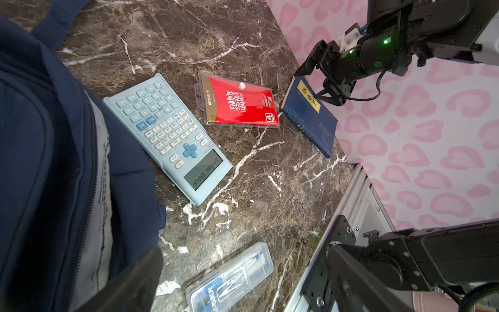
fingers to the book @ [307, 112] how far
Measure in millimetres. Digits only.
406
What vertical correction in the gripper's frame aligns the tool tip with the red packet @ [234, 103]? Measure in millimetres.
26 up
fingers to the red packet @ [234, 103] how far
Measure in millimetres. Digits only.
260
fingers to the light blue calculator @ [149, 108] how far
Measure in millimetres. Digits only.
204
